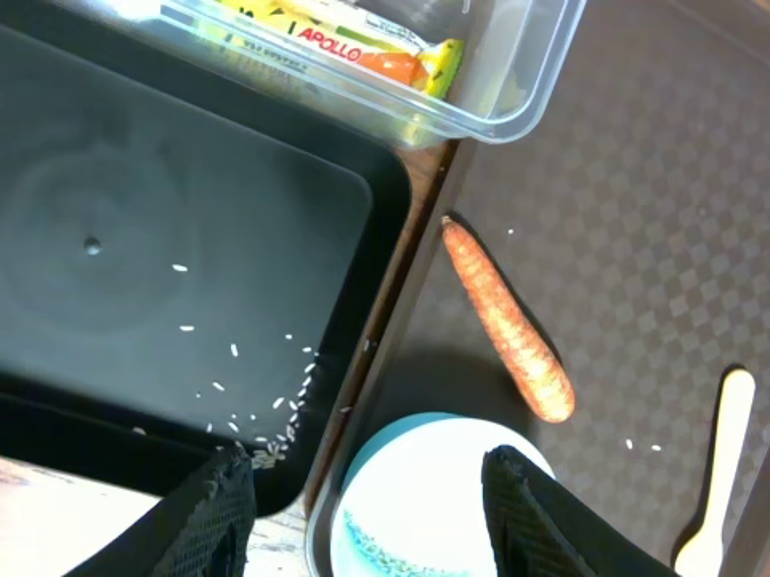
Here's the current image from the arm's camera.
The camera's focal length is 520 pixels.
* **end effector lateral offset to the black tray near <671, 215>:** right: 0.190m
* **L/R of the yellow spoon w.r.t. gripper:** right
* **fingertips to the black tray near <671, 215> along approach axis:** 0.236m
* **the yellow spoon forward offset from the jaw tips along the gripper's pointing direction:** 0.156m
